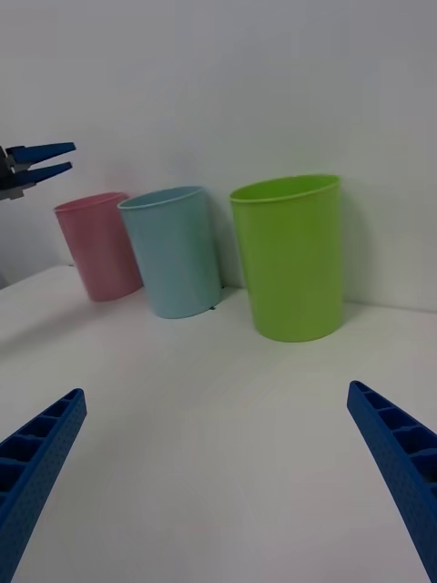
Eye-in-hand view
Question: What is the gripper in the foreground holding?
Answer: Nothing

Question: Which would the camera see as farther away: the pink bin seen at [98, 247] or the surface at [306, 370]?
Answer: The pink bin seen at [98, 247] is the more distant one.

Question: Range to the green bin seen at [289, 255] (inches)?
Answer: About 18.3 inches.

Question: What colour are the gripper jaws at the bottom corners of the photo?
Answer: Dark blue

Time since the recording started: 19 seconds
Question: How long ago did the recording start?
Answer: The recording started 19 seconds ago.

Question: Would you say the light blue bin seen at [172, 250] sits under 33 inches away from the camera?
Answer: yes

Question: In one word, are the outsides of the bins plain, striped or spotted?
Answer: Plain

